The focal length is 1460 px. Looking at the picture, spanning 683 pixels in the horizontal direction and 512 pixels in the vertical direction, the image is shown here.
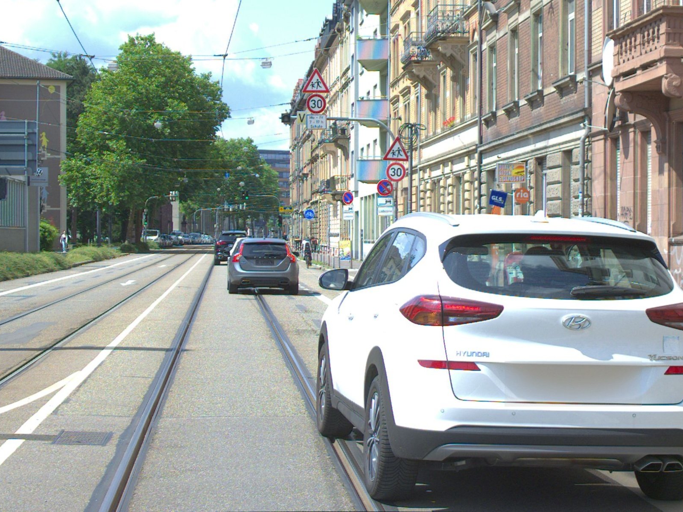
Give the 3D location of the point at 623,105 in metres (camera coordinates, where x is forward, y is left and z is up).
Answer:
(27.28, -5.26, 2.79)

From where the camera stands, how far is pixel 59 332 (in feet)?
70.2

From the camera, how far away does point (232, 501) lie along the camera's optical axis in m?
8.25

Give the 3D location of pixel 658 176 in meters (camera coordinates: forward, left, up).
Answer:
(27.05, -5.86, 1.46)

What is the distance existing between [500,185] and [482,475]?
35.1m

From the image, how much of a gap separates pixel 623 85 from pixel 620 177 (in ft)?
7.55

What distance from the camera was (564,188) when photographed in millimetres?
33566

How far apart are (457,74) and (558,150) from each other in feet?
54.5

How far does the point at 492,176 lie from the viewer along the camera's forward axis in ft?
141

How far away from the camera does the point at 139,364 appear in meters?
16.5

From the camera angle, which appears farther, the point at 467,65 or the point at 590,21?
the point at 467,65

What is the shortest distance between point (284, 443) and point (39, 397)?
3.48 metres

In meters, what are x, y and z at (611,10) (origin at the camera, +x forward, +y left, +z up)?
(29.63, -5.48, 4.93)

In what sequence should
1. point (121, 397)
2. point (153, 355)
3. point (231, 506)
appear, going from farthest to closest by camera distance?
point (153, 355) → point (121, 397) → point (231, 506)

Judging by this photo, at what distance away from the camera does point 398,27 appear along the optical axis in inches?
2798

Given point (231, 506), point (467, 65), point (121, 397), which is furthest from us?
point (467, 65)

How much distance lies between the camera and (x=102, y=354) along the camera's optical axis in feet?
57.8

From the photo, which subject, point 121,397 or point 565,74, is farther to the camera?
point 565,74

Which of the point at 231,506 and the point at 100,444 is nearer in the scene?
the point at 231,506

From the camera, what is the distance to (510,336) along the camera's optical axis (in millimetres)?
7186

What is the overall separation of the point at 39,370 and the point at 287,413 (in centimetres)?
428

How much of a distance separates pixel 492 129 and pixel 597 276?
35299mm

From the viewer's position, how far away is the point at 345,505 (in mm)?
8165
